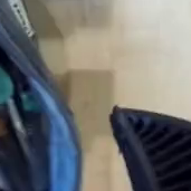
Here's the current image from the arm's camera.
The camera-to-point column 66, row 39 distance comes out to 35.5 centimeters.
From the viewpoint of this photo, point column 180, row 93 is 39.4 centimeters away.
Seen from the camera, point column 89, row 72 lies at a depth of 36.7 centimeters.
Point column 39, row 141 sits 31.9 centimeters from the camera.
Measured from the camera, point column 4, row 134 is 33.4 centimeters away.
